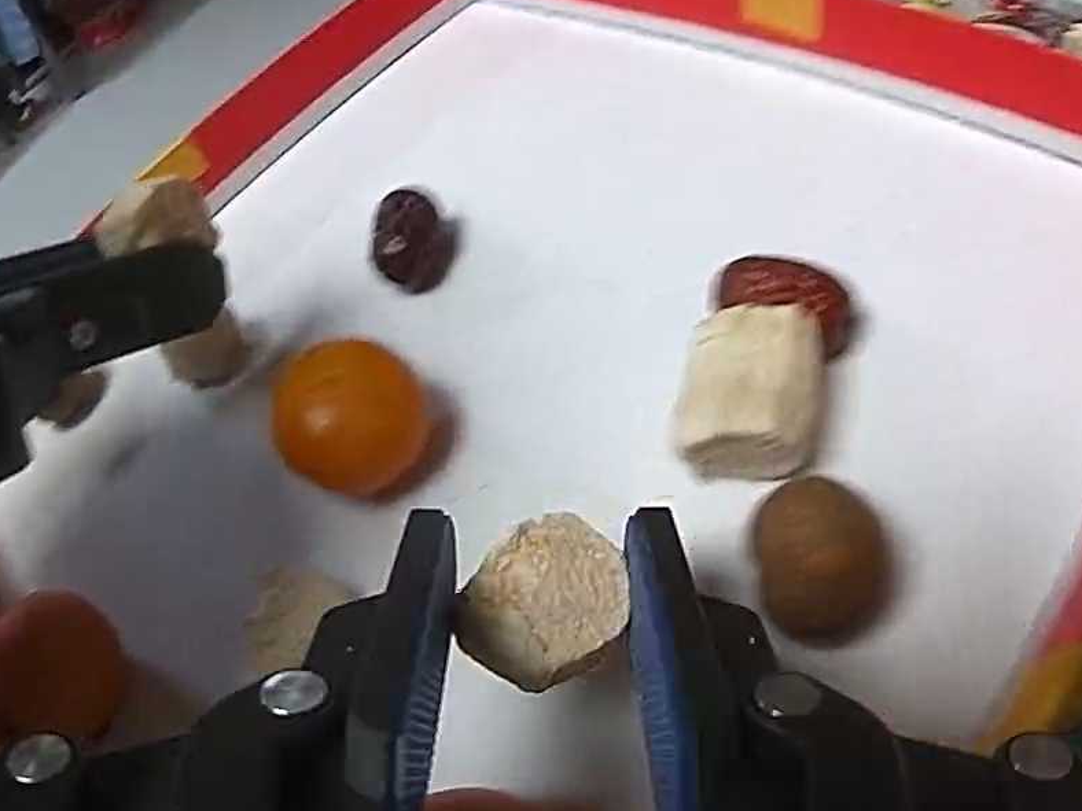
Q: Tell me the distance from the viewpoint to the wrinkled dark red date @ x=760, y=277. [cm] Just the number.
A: 15.7
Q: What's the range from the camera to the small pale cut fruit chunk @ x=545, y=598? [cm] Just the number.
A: 11.5
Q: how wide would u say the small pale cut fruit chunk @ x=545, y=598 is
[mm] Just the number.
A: 21
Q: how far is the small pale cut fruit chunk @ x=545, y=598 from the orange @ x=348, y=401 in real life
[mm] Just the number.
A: 60
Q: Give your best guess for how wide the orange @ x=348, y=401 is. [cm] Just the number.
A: 3.1
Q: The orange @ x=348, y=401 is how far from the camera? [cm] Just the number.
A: 15.6
